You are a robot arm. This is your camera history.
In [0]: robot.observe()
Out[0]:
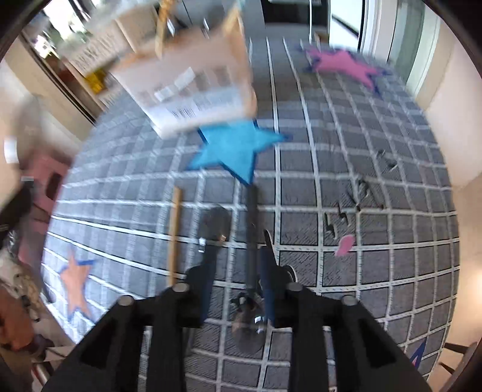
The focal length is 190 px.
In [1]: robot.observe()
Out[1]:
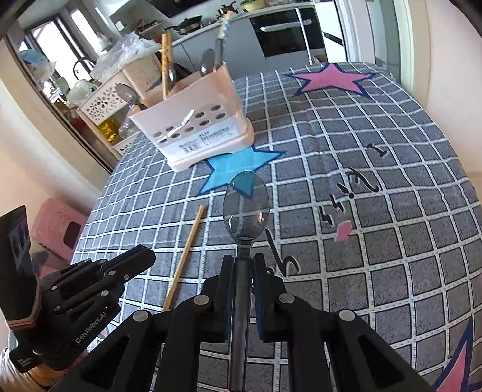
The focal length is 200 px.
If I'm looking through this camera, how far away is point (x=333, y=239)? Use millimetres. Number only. 175
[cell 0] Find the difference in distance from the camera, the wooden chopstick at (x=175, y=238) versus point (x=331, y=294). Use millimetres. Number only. 50
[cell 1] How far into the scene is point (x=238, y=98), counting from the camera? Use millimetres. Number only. 265
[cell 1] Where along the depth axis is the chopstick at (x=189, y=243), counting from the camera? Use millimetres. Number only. 233
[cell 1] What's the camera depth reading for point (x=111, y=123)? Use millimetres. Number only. 918
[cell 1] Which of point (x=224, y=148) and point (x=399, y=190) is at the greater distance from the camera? point (x=224, y=148)
